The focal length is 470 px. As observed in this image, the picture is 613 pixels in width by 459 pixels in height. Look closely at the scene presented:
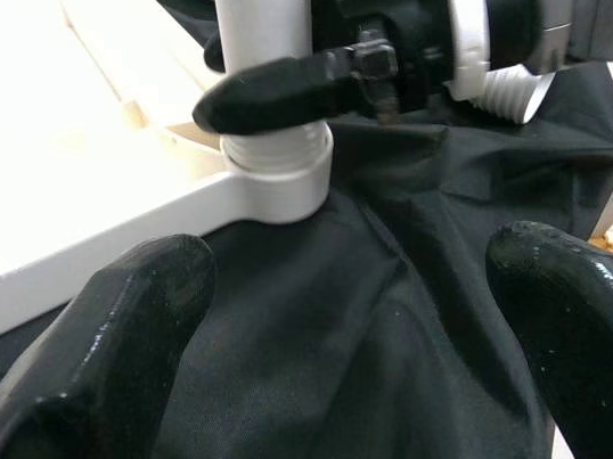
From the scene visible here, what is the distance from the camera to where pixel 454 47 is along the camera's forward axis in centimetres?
15.4

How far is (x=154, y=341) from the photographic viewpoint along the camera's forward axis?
0.072 m

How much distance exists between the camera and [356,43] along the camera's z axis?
0.597 feet

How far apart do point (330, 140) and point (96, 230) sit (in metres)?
0.117

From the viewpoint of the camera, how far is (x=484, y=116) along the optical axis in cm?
30.5

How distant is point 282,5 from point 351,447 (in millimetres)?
173

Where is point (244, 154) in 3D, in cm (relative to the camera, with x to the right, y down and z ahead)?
(-2.9, -3.5, 21.4)

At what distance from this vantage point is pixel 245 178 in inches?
8.80

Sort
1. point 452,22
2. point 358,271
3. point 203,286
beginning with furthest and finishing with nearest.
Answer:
point 358,271 → point 452,22 → point 203,286

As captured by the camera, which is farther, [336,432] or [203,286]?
[336,432]

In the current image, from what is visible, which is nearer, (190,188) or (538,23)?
(538,23)

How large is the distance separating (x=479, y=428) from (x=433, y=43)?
0.502 feet

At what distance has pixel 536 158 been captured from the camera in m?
0.270

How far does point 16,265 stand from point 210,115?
0.309 feet

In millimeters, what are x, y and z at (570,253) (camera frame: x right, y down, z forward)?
(43, 4, 76)

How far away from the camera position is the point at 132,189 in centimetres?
24.7

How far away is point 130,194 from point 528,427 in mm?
217

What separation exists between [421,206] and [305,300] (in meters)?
0.083

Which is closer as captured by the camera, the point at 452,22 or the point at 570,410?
the point at 570,410

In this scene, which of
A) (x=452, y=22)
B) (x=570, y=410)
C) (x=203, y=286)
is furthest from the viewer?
(x=452, y=22)

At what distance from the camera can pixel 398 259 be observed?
23.6cm

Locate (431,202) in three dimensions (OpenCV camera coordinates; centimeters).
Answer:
(6.8, -1.5, 25.3)

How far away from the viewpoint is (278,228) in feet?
0.815
